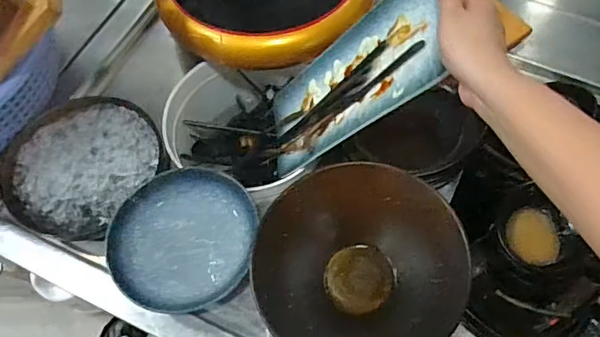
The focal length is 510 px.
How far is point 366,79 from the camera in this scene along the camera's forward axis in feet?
1.899

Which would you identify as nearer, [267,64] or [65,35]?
[267,64]

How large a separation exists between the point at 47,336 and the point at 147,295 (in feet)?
3.238

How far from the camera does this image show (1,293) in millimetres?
1440

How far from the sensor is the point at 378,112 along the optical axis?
54.0cm

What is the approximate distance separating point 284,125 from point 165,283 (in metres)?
0.267

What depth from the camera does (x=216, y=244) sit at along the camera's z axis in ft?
2.049

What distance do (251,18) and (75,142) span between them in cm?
32.9

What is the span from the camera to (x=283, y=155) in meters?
0.717

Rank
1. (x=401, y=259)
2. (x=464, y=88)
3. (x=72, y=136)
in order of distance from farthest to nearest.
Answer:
1. (x=72, y=136)
2. (x=401, y=259)
3. (x=464, y=88)

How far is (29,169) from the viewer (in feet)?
2.298

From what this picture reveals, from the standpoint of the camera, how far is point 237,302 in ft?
2.098

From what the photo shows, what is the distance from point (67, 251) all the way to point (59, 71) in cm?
27.6

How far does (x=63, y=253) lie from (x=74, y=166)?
11.1 centimetres

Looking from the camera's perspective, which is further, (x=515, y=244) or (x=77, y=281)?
(x=77, y=281)

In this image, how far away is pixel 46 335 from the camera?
140.6 cm

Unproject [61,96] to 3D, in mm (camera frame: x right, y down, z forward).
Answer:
(-337, -102, 776)

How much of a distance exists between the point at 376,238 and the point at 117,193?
33.5 centimetres

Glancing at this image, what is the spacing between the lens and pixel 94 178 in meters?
0.684

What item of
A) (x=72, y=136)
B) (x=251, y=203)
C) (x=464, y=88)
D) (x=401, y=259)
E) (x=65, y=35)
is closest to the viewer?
(x=464, y=88)

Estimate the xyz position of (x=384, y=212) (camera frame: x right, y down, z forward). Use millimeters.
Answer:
(97, 51, 573)

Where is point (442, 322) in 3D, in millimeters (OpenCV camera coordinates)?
(153, 166, 533)
